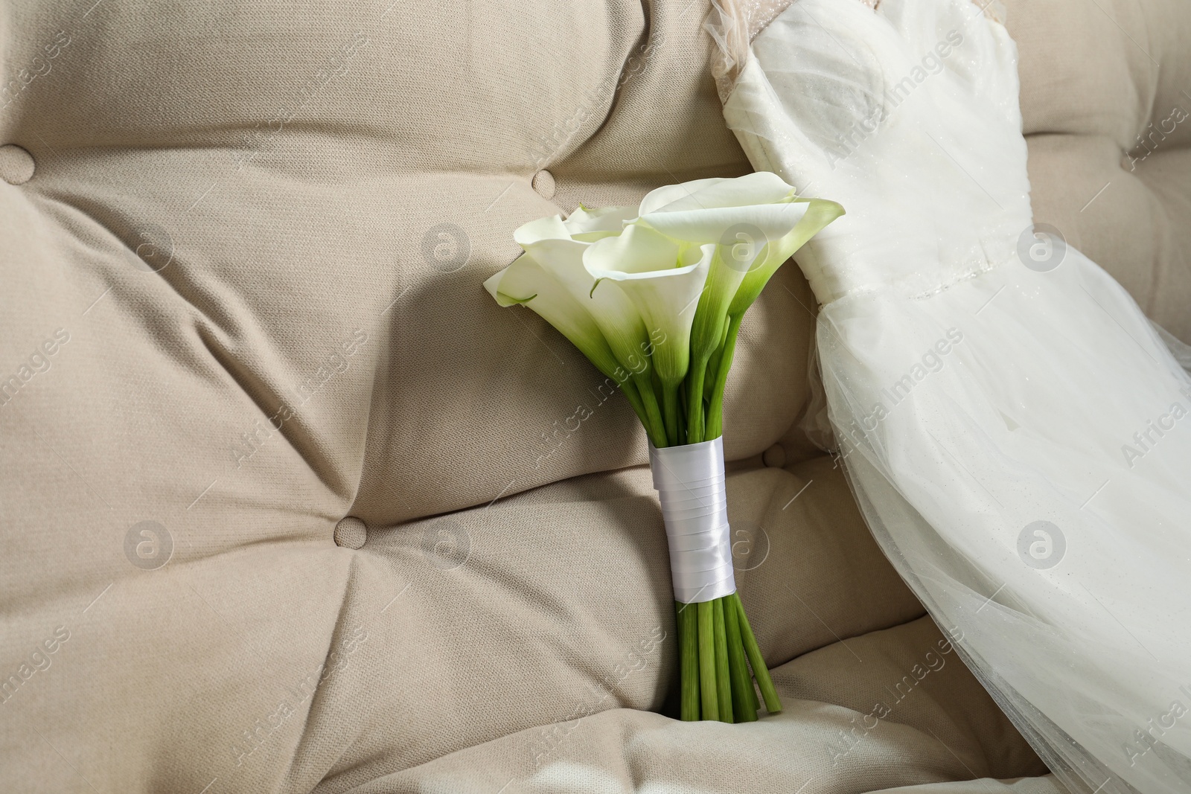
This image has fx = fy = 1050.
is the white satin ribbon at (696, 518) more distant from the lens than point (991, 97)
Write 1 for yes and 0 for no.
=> 0
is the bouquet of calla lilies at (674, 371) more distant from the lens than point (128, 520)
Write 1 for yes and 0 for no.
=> 1
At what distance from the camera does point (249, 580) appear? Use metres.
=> approx. 0.602 m
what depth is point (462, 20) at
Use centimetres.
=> approx. 68.1 cm
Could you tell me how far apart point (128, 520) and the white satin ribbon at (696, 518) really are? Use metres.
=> approx. 0.338 m
